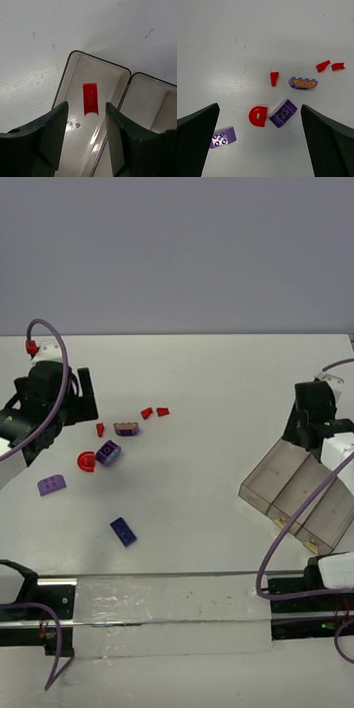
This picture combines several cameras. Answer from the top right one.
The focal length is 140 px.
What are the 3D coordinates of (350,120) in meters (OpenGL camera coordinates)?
(0.213, -0.080, -0.356)

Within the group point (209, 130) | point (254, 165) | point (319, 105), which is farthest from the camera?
point (319, 105)

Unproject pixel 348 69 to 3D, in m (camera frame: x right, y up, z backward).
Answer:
(0.212, 0.049, -0.368)

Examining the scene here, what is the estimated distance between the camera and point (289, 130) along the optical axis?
0.344 metres

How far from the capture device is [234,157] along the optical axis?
0.329 m

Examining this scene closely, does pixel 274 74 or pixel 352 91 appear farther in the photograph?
pixel 352 91

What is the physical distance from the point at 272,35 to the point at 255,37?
4.3 cm

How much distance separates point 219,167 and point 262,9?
0.398 metres

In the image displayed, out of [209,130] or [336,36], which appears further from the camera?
[336,36]

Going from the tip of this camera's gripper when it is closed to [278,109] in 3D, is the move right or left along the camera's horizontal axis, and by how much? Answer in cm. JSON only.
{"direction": "right", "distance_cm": 3.3}

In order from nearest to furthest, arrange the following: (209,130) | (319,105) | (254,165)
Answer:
(209,130) → (254,165) → (319,105)

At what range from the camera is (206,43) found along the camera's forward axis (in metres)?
0.351

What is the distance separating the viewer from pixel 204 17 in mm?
357

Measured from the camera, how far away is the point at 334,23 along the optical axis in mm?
377

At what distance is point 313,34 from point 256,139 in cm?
29.9

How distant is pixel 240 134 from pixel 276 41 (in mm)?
241

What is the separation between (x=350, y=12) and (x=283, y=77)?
0.255 metres

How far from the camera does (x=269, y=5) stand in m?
0.370

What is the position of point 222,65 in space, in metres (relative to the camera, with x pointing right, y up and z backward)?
(-0.105, 0.055, -0.348)

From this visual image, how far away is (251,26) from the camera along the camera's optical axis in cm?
36.2

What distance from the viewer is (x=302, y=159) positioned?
0.339m

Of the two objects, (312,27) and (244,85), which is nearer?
(244,85)

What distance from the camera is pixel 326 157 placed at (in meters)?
0.087

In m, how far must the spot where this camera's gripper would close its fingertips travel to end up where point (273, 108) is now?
0.201

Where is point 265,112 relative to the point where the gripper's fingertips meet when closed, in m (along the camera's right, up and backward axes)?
(0.007, -0.037, -0.181)

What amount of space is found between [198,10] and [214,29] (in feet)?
0.214

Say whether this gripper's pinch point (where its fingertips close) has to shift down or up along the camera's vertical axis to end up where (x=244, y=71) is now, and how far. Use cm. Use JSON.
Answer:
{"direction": "up", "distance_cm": 6.1}
